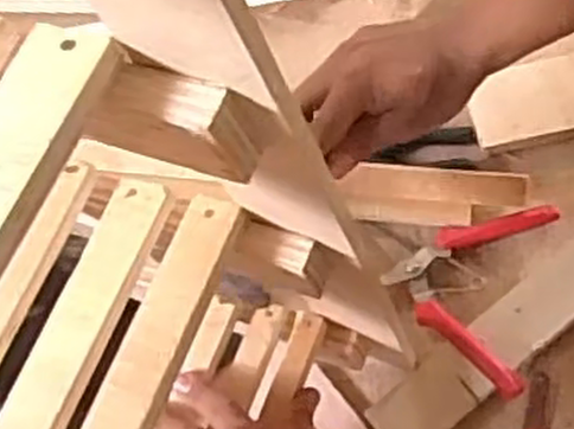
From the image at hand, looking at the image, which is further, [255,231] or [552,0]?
[552,0]

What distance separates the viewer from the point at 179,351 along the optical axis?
0.437 meters

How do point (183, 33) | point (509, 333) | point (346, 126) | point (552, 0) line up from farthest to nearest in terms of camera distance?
point (509, 333) > point (346, 126) > point (552, 0) > point (183, 33)

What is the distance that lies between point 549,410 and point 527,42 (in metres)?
0.271

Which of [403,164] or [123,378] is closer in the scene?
[123,378]

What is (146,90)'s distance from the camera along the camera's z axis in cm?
33.3

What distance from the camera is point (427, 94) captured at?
581 millimetres

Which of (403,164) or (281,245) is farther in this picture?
(403,164)

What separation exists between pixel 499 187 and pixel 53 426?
391mm

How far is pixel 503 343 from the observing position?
65.3 cm

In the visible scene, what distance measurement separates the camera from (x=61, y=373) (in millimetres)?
442

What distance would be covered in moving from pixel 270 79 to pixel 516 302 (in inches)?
16.46

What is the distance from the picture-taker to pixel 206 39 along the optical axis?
29.5cm

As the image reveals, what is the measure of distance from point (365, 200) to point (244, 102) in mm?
407

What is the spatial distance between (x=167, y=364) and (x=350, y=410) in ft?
0.908

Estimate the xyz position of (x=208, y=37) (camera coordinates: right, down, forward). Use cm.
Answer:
(-2.5, -5.7, 29.2)

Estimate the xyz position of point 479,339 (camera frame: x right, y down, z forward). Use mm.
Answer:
(141, 92, 657)

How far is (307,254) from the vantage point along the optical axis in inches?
17.99

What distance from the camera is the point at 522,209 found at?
706mm

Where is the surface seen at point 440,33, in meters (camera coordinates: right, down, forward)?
(0.098, -0.116, 0.566)

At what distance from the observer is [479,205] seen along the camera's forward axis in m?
0.702

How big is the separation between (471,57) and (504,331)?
0.698 feet

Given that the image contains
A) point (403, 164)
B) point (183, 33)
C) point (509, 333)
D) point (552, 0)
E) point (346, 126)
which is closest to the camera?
point (183, 33)
